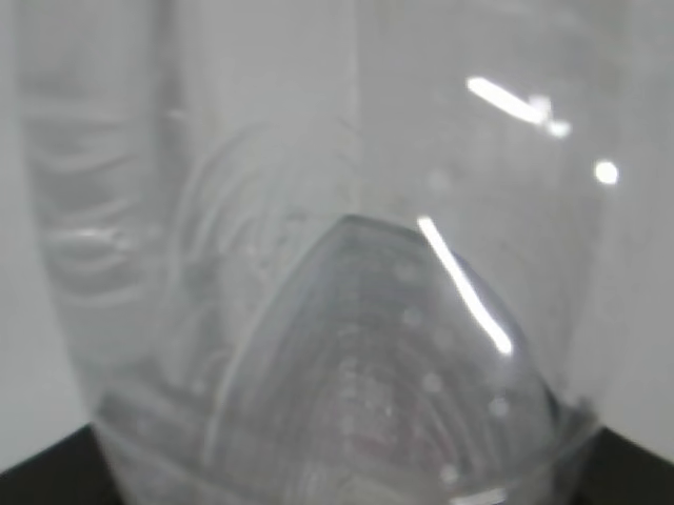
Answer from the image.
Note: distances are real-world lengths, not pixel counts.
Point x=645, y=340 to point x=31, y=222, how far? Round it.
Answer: 38 centimetres
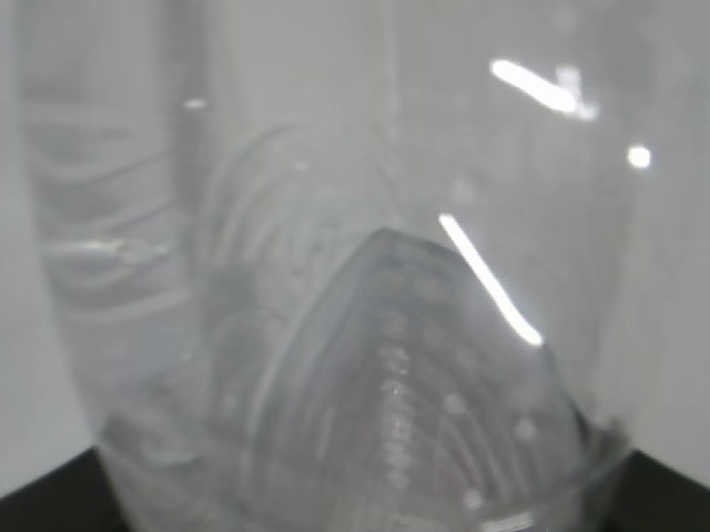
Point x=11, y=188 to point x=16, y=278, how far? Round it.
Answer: 5 centimetres
